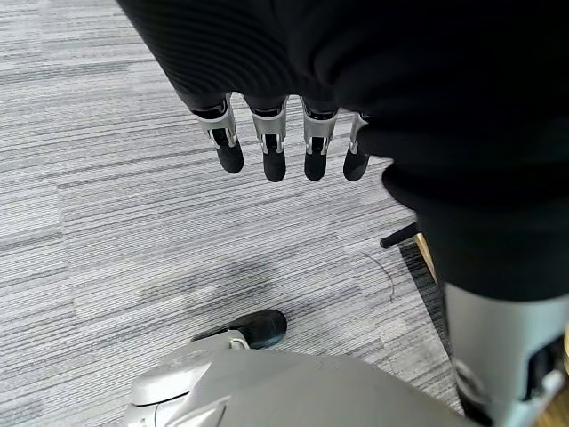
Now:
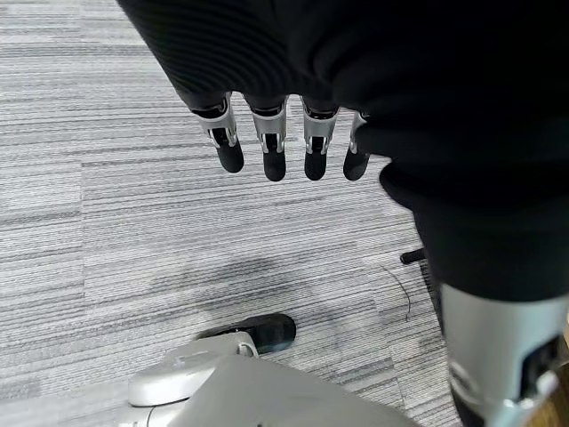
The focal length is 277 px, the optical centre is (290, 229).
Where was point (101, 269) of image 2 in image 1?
[89, 286]
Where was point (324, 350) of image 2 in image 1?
[315, 339]
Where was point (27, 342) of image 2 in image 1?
[24, 365]
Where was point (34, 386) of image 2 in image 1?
[36, 406]
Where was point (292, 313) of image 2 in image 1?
[282, 307]
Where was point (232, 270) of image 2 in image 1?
[219, 273]
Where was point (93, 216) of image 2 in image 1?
[75, 236]
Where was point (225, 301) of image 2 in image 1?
[215, 303]
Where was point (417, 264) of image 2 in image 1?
[396, 247]
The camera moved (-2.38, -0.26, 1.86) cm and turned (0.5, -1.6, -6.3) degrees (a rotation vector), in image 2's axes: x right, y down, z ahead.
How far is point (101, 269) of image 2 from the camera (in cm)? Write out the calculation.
Same point in image 1: (89, 286)
Lens distortion: small
Corrected for the turn = (89, 286) rotated by (-0.5, 1.6, 6.3) degrees = (95, 266)
Parallax in x = 95 − 101 = -6 px, too small to triangulate
Estimated depth ≈ 49.7 cm
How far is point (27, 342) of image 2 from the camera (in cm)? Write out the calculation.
Same point in image 1: (24, 365)
Lens distortion: small
Corrected for the turn = (24, 365) rotated by (-0.5, 1.6, 6.3) degrees = (25, 335)
Parallax in y = 335 − 342 = -7 px, too small to triangulate
Estimated depth ≈ 44.8 cm
